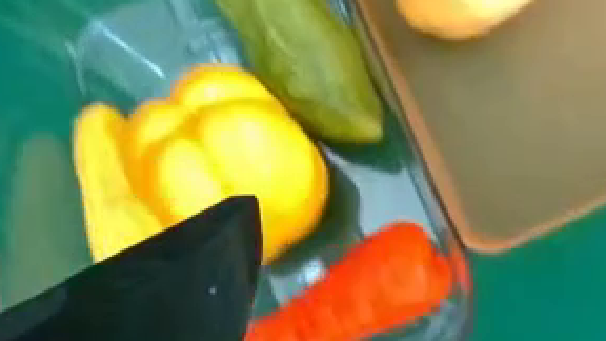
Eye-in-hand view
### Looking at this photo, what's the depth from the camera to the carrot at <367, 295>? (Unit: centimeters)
~29.5 centimeters

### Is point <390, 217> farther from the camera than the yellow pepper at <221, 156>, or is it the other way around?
Point <390, 217>

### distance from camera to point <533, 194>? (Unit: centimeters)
~32.0 centimeters

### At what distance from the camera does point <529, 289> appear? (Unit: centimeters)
~31.2 centimeters

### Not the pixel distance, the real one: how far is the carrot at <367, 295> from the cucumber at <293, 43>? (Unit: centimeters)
~11.6 centimeters

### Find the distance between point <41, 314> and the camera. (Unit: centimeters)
~7.5 centimeters

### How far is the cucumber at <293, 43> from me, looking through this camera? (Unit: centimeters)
~31.1 centimeters

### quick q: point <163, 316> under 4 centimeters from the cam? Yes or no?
No

